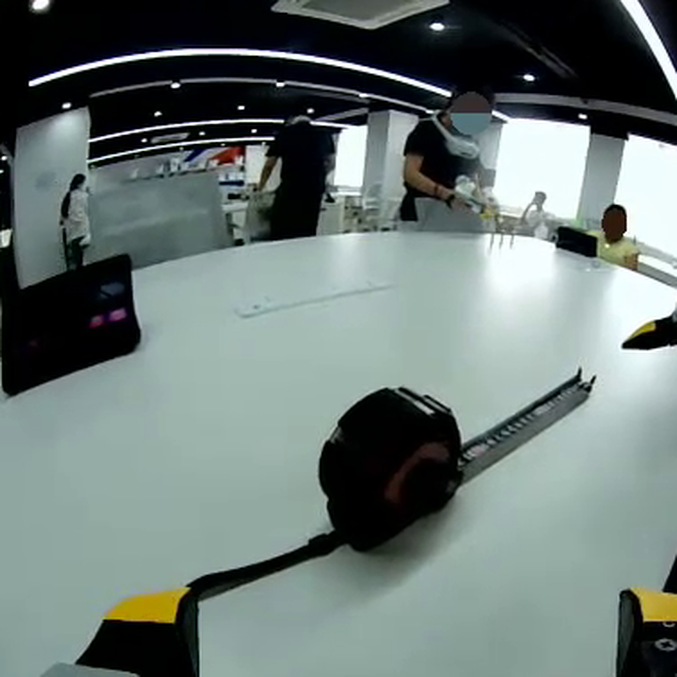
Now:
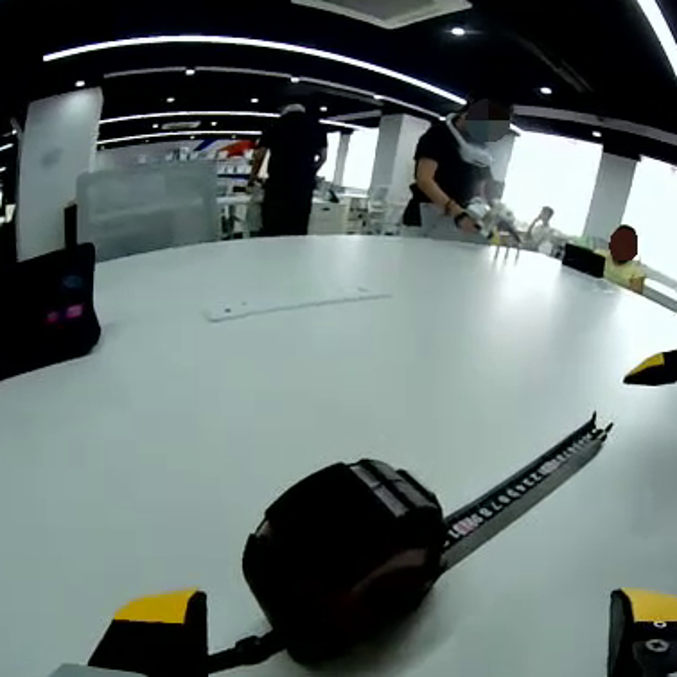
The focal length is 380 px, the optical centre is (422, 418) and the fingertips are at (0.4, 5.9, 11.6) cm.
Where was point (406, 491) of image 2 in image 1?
[432, 403]
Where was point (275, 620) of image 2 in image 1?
[336, 517]
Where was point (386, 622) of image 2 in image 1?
[420, 518]
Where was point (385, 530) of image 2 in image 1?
[420, 425]
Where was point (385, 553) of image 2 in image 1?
[421, 441]
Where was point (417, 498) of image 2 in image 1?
[440, 408]
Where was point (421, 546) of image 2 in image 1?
[444, 445]
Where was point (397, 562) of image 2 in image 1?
[429, 453]
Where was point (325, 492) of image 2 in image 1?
[375, 408]
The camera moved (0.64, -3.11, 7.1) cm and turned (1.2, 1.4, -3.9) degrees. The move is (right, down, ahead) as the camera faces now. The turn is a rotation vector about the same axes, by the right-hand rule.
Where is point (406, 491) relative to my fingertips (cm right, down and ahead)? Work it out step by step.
Match in image 1: (432, 403)
Lens distortion: small
Without the rotation = (432, 403) rotated by (-1.2, -1.4, 3.9) degrees = (423, 411)
Parallax in y = 411 - 491 = -80 px
Pixels from centre = 411 - 418 = -7 px
Depth = (focal length * move down - pixels from centre * move ahead) / parallax = (380 * (-3.11) - (-7) * 7.1) / (-80) = (-1181.8 - (-49.7)) / (-80) = -1132.1 / (-80) = 14.2 cm
Right of the camera = (x - centre x) * depth / focal length = (406 - 422) * 14.2 / 380 = -0.6 cm
Down from the camera = (y - centre y) * depth / focal length = (491 - 418) * 14.2 / 380 = 2.7 cm
Offset = (right, down, depth) - fingertips = (-0.6, 2.7, 14.2) - (0.4, 5.9, 11.6) = (-1.0, -3.2, 2.6) cm
If I closed now, would that point be between the fingertips? no
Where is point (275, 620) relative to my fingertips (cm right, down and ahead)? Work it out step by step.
Match in image 1: (336, 517)
Lens distortion: too large to triangulate
Estimated depth ~ 12.6 cm
Right of the camera ~ -5.8 cm
Down from the camera ~ 8.0 cm
Offset = (right, down, depth) - fingertips = (-5.8, 8.0, 12.6) - (0.4, 5.9, 11.6) = (-6.2, 2.1, 1.0) cm
If I closed now, would that point be between the fingertips? no
